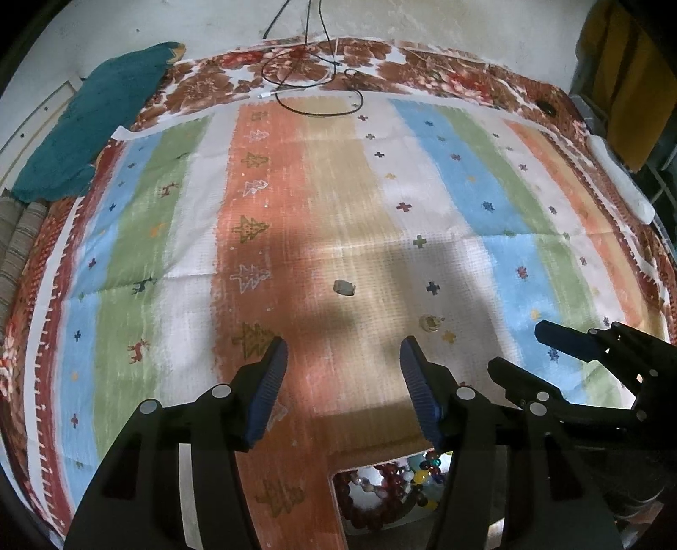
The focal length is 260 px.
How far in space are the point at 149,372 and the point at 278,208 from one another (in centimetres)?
24.0

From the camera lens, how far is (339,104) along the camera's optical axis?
0.437m

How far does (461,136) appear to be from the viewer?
42.6cm

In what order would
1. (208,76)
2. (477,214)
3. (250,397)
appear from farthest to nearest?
(208,76), (477,214), (250,397)

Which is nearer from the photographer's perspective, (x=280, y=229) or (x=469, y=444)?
(x=469, y=444)

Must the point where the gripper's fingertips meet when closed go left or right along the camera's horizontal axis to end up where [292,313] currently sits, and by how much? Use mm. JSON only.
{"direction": "left", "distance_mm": 48}

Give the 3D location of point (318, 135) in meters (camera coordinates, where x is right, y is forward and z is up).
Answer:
(-0.040, 0.379, 0.236)

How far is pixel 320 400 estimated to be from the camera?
0.682ft

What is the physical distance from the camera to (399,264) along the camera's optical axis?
10.92 inches

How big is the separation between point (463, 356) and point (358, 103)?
1.612 feet

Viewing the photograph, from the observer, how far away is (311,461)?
18.0cm

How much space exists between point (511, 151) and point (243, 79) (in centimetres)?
66.2

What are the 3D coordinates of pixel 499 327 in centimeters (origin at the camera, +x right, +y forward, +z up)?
(17.5, 24.9, -5.4)

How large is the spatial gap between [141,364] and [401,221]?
33.8 cm

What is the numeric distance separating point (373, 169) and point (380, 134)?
105mm

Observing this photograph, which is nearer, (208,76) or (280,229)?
(280,229)

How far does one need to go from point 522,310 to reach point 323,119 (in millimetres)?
435

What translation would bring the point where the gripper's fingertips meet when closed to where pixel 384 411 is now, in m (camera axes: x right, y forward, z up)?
(0.038, 0.078, -0.083)

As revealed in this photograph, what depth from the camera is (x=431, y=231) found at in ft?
0.983

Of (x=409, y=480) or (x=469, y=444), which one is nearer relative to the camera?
(x=469, y=444)

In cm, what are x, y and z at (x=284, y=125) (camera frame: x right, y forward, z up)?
(-10.2, 38.9, 26.9)

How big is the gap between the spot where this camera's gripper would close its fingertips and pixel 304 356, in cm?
10.7

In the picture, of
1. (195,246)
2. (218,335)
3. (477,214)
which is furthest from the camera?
(477,214)

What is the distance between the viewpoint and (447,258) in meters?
0.283

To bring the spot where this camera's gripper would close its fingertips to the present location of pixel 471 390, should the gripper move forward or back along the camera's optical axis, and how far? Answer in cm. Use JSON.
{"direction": "back", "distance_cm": 5.6}

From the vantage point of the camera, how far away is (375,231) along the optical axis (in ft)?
0.966

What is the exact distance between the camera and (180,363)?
0.207 m
